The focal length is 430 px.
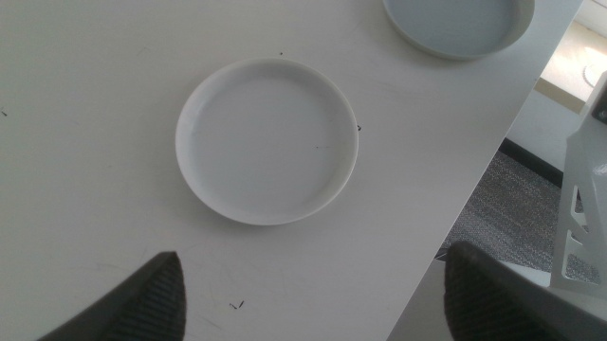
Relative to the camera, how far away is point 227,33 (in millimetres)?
500

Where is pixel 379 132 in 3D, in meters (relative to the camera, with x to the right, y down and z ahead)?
(0.081, -0.041, 0.453)

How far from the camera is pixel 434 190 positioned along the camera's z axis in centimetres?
42.4

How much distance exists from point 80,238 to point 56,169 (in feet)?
0.264

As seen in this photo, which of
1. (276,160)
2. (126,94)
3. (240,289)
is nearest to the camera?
(240,289)

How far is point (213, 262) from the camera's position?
39.3cm

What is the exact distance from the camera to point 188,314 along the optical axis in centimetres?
37.3

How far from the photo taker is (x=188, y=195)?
1.386ft

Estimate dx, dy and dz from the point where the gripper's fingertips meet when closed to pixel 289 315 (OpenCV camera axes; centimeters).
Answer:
(-1.6, 9.6, 25.6)

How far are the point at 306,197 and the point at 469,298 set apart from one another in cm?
30.4

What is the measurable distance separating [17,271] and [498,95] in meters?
0.507

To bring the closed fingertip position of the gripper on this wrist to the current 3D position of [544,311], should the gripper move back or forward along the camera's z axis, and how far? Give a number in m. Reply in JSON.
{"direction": "back", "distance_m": 0.039}

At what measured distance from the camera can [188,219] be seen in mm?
412

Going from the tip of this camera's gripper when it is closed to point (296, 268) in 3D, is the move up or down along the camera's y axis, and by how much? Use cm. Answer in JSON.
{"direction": "down", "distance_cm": 5.8}

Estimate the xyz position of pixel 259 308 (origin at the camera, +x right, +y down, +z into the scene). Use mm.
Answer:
(-38, 121, 378)

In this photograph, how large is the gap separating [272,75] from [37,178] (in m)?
0.256

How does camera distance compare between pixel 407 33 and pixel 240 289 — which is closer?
pixel 240 289

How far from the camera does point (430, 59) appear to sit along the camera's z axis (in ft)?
1.595

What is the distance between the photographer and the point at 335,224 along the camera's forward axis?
16.09 inches

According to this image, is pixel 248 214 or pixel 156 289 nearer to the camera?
pixel 156 289

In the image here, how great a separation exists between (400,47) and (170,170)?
0.291 metres

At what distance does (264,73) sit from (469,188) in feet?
0.780

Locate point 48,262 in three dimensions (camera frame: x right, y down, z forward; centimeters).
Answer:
(-23.4, 8.5, 39.7)

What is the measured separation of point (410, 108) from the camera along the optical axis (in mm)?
461

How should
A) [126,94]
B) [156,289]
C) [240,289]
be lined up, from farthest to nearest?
[126,94] → [240,289] → [156,289]

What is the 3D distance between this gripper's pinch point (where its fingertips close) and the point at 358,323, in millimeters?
277

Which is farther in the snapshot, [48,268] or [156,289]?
[48,268]
